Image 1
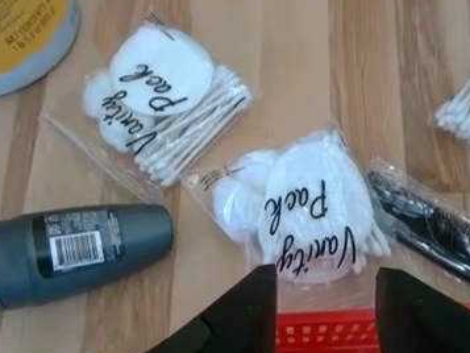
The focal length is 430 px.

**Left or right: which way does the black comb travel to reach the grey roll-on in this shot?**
Left.

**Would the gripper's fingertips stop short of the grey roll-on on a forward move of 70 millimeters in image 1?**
Yes.

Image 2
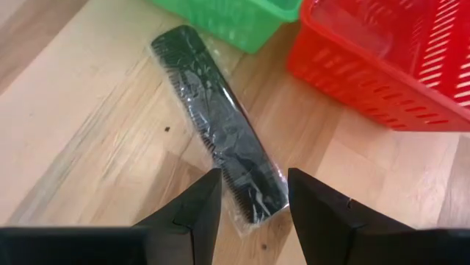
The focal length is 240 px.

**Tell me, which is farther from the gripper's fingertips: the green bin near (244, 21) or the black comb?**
The green bin.

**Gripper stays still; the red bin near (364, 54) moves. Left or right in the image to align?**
Left.

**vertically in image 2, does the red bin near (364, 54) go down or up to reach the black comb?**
Down.

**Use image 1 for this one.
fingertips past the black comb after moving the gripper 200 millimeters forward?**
Yes.

